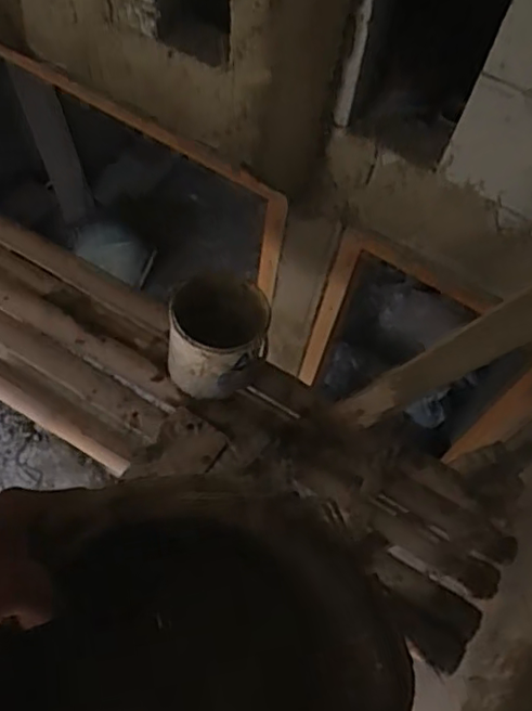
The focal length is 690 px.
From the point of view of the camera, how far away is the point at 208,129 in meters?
1.37

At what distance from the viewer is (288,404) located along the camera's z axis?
142.7cm

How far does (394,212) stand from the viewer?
1261 mm

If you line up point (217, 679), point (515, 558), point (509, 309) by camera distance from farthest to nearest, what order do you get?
point (515, 558) → point (509, 309) → point (217, 679)

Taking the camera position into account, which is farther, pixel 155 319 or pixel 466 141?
pixel 155 319

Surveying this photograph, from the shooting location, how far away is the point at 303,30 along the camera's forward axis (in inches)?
43.47

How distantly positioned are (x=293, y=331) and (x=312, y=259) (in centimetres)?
30.1

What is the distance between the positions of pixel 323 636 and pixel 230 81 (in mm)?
1082

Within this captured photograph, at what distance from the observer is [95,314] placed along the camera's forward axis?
147.6cm

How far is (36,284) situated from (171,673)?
1.21 meters

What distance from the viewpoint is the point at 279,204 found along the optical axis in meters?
1.43

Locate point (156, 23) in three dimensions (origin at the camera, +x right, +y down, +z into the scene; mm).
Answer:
(-203, -614, 1246)

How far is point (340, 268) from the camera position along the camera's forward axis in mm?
1507

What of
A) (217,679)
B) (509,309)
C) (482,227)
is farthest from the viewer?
(482,227)

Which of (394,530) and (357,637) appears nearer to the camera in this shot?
(357,637)

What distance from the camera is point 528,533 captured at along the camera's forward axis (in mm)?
1384

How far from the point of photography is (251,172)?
4.584ft

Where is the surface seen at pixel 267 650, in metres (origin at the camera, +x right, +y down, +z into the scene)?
(0.000, 0.173, 0.412)

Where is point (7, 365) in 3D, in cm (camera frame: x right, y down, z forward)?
(-54.5, 2.1, 141.8)

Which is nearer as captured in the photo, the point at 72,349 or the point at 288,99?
the point at 288,99

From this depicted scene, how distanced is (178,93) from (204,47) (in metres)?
0.11

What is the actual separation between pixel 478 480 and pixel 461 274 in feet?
1.63

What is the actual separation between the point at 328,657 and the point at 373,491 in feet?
3.20
